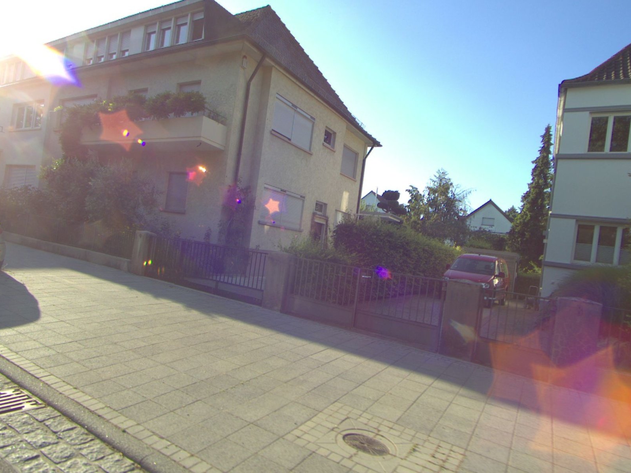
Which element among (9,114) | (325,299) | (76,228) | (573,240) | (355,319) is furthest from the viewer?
(9,114)

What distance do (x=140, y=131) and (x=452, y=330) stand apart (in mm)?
11951

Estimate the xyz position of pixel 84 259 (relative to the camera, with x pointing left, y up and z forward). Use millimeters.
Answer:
(6632, -655, 11062)

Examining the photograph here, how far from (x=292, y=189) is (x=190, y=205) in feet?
12.9

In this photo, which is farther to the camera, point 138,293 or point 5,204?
point 5,204

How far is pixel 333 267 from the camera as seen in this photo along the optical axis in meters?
8.53

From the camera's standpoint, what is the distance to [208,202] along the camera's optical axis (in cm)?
1284

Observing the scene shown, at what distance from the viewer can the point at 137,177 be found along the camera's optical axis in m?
12.3

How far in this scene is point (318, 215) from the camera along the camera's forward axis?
670 inches

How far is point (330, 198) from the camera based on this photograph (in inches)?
696

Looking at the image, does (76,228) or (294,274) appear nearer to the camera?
(294,274)

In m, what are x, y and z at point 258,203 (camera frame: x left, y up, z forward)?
(1.96, 1.07, 13.45)

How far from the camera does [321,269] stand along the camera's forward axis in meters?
8.02

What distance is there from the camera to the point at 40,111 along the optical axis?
21.6 metres

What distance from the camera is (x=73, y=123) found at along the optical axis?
49.6ft

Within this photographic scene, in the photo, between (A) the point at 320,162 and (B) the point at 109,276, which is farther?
(A) the point at 320,162

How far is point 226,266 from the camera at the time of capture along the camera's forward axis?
12253mm

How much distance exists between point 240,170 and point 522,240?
108ft

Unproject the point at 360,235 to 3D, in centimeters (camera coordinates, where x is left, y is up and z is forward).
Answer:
(-112, 2, 975)

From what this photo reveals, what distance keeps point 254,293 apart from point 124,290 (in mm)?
3055

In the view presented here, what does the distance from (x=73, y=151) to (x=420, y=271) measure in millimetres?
13963

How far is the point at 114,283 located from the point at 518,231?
37.9m

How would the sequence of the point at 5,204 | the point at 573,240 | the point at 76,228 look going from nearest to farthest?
the point at 573,240
the point at 76,228
the point at 5,204
